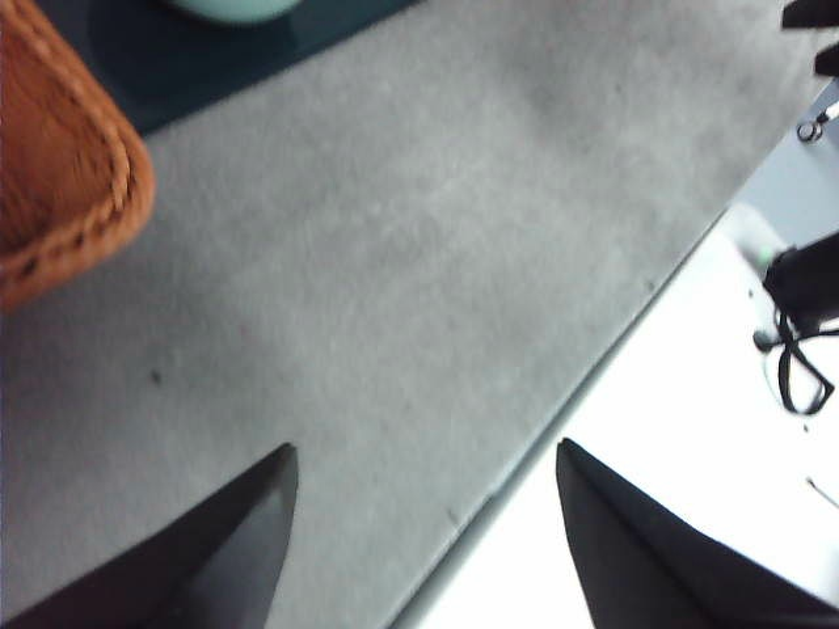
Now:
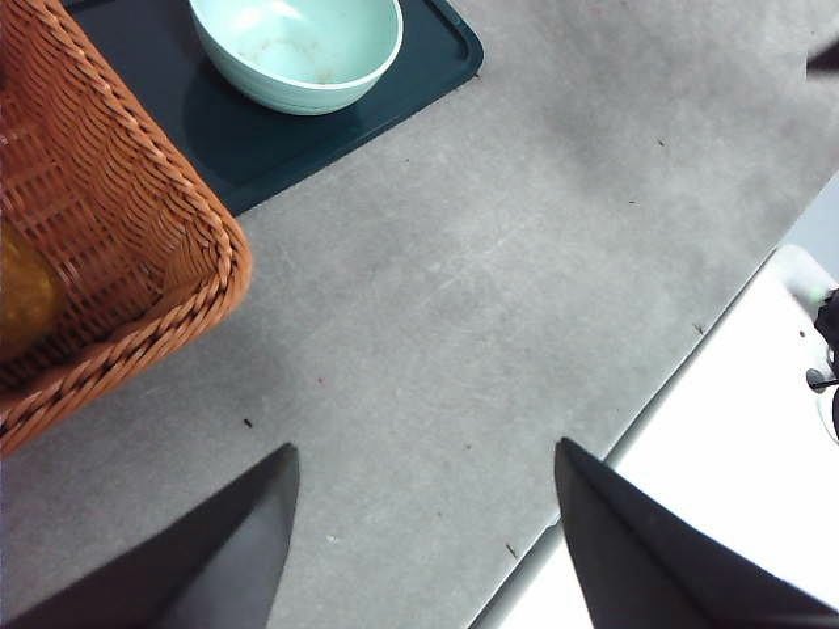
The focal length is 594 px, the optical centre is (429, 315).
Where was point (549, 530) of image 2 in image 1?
[494, 496]
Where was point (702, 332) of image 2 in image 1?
[653, 289]
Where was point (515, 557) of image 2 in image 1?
[456, 525]
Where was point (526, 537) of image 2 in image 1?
[468, 504]
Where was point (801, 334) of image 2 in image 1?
[749, 294]
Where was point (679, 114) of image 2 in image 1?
[638, 61]
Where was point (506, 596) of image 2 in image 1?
[446, 564]
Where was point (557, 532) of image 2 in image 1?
[503, 500]
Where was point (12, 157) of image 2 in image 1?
out of view
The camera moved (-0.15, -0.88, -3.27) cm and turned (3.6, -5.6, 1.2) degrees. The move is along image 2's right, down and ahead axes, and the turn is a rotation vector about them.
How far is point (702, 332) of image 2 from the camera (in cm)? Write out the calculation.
In image 1: (653, 289)
Lens distortion: small
Without the rotation = (653, 289) rotated by (-3.6, 5.6, -1.2) degrees = (722, 321)
Shift in x = 722 - 702 = 20 px
Pixels from centre = 722 - 429 = 293 px
Depth = (focal length * move right - pixels from centre * move ahead) / shift = (594 * (-0.15) - 293 * (-3.27)) / 20 = (-89.1 - (-958.11)) / 20 = 869.01 / 20 = 43.5 cm
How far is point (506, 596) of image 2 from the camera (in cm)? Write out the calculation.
In image 1: (446, 564)
Lens distortion: small
Without the rotation = (446, 564) rotated by (-3.6, 5.6, -1.2) degrees = (512, 610)
Shift in y = 610 - 596 = 14 px
Pixels from centre = 610 - 315 = 295 px
Depth = (focal length * move down - pixels from centre * move ahead) / shift = (594 * (-0.88) - 295 * (-3.27)) / 14 = (-522.72 - (-964.65)) / 14 = 441.93 / 14 = 31.6 cm
